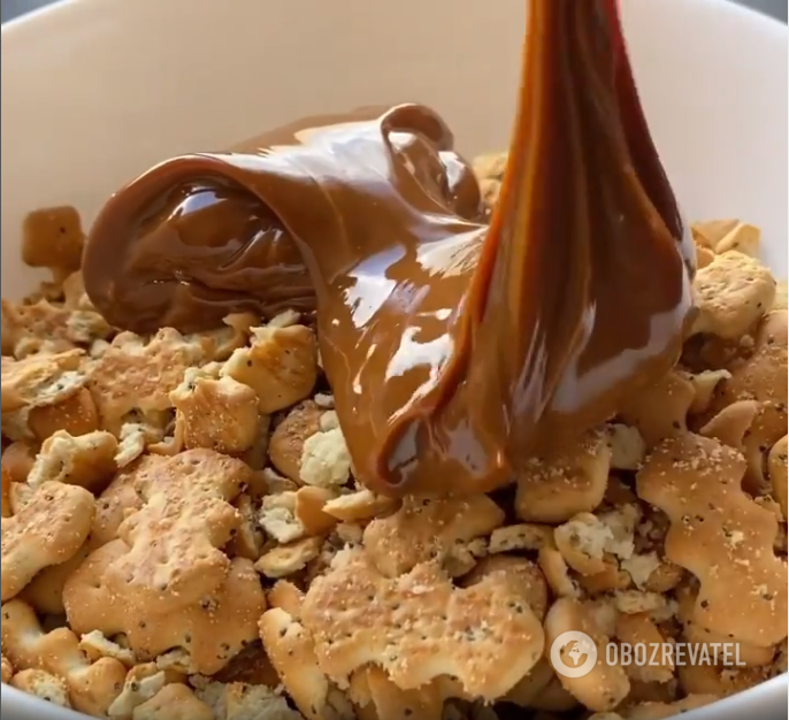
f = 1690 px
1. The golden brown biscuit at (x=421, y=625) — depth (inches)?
12.2 in
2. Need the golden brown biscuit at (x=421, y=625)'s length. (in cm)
4.5 cm
